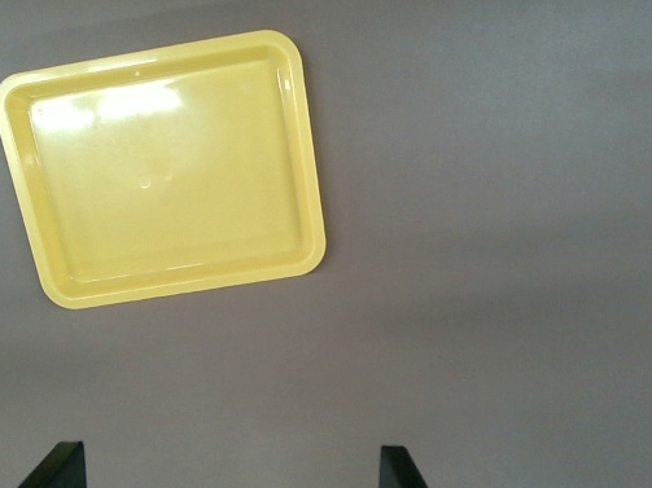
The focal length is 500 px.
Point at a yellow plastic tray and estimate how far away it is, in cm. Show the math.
Position in the image: (161, 163)
Endpoints: (17, 194), (313, 147)
Span in the image = √((313 − 17)² + (194 − 147)²) = 300 px
True span ≈ 33.3 cm
Depth = focal length × true span ÷ span in the image = 500 × 33.3 ÷ 300 = 55.5 cm
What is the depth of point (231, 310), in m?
0.614
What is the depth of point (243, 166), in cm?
57.5
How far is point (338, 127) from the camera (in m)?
0.562
